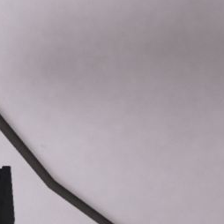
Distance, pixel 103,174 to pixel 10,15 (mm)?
73
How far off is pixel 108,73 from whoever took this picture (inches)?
7.0
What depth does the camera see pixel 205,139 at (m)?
0.195
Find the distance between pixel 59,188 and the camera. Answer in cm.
19.6
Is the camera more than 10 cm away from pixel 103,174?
Yep
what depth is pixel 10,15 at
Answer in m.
0.164
